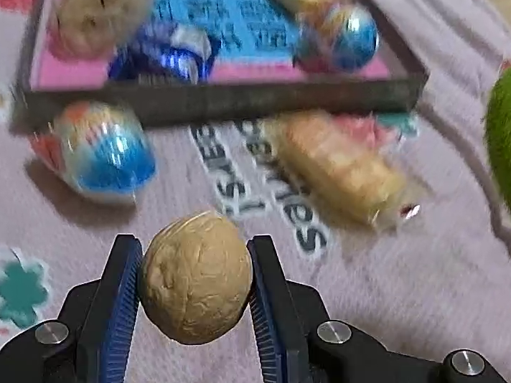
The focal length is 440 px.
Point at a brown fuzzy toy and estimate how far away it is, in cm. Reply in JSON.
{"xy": [97, 12], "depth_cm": 33.1}
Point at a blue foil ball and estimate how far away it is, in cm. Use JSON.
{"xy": [349, 41], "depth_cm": 31.8}
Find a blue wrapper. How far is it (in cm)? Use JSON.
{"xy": [162, 59], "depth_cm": 30.5}
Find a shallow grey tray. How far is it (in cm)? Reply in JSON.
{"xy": [205, 102], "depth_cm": 29.6}
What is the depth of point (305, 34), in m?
0.356
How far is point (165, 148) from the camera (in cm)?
28.6
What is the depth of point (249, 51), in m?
0.363
